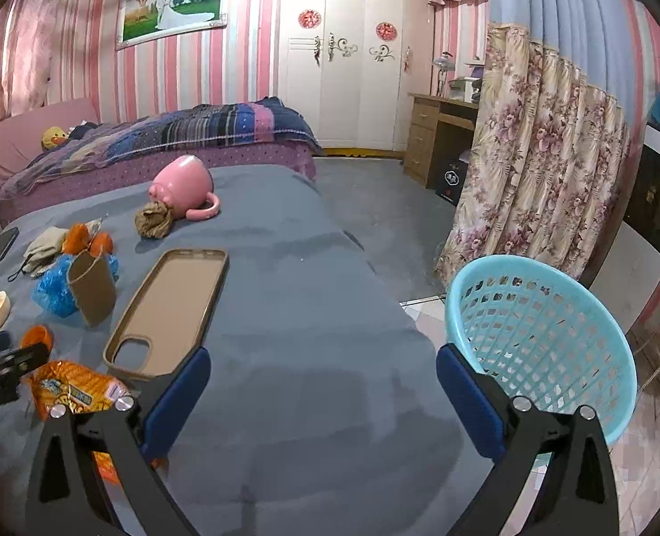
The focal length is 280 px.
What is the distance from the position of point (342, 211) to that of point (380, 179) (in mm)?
752

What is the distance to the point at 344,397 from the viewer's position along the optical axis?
0.509 feet

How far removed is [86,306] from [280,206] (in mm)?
259

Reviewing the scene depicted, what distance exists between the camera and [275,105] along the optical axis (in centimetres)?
168.4

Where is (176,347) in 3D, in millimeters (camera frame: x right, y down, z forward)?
(-109, 57, 169)

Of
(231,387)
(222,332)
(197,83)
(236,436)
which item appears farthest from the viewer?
(197,83)

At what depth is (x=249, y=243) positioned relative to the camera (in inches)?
10.88

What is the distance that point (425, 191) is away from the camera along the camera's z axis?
1.968 metres

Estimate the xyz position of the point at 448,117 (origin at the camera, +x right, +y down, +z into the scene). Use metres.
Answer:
(0.833, -1.042, 1.576)

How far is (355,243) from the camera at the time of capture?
303 millimetres

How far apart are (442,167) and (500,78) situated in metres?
1.470

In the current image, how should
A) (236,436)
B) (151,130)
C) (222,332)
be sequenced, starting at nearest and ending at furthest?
(236,436) < (222,332) < (151,130)

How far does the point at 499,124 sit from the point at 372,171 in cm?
174.2

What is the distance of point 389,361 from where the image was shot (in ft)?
0.582

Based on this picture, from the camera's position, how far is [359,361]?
176 mm

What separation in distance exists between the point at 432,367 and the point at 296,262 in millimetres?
154

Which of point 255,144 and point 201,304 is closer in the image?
point 201,304

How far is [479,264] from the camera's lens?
267 mm

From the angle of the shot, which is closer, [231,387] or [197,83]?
[231,387]

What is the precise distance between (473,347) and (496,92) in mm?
674

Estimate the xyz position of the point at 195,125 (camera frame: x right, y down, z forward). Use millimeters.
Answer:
(-609, -650, 1020)

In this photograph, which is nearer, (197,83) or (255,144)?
(255,144)

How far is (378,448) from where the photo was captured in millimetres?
129
